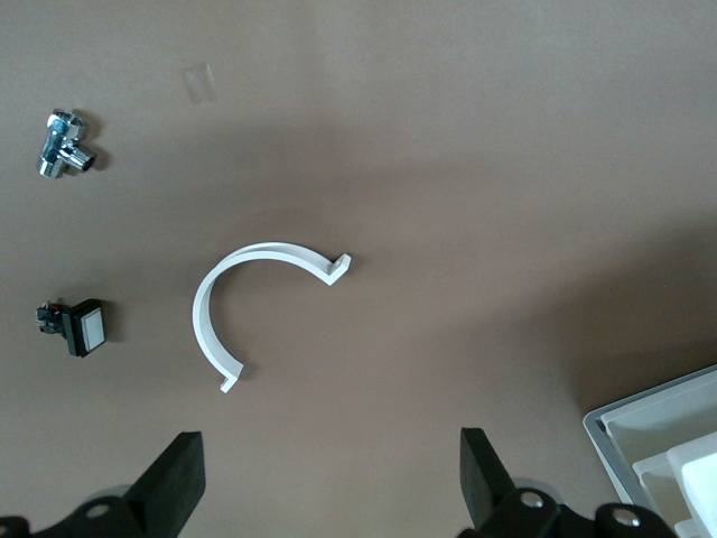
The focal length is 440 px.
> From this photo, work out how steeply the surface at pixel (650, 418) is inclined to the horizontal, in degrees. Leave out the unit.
10
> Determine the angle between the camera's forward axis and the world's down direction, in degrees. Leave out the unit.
23
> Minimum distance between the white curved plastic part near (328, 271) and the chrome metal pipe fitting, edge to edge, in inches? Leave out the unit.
5.2
